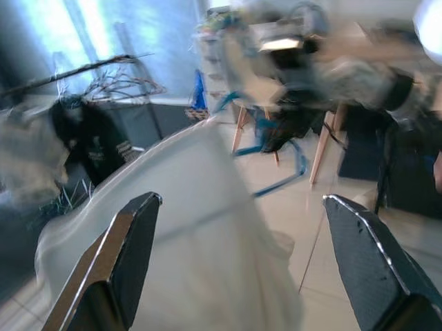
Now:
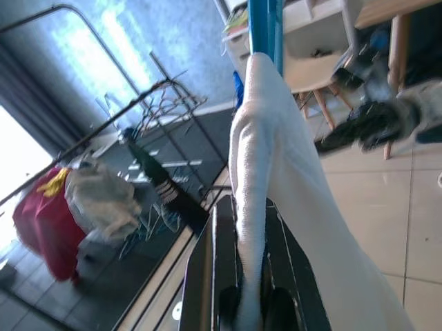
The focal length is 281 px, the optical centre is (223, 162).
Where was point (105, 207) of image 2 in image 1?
[27, 167]
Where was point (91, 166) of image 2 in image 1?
[22, 120]
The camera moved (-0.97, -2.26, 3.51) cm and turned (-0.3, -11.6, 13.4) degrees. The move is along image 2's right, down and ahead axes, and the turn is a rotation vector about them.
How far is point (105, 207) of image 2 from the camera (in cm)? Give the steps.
In image 1: (27, 167)
Lens distortion: small
Without the rotation = (27, 167) rotated by (0.3, 11.6, -13.4) degrees = (107, 199)
Shift in y = 199 − 207 = -8 px, too small to triangulate
Estimated depth ≈ 95.5 cm
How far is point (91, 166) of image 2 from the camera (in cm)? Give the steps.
In image 1: (22, 120)
Lens distortion: small
Without the rotation = (22, 120) rotated by (0.3, 11.6, -13.4) degrees = (94, 160)
Shift in y = 160 − 166 = -6 px, too small to triangulate
Estimated depth ≈ 105.5 cm
